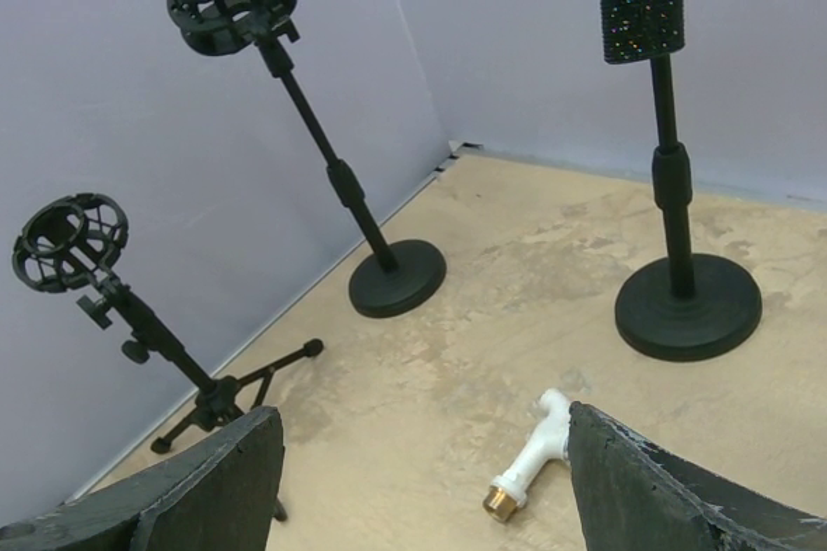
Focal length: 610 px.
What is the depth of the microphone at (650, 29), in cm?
28.6
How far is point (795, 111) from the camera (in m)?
0.503
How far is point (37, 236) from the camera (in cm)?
48.7
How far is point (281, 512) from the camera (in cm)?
49.6
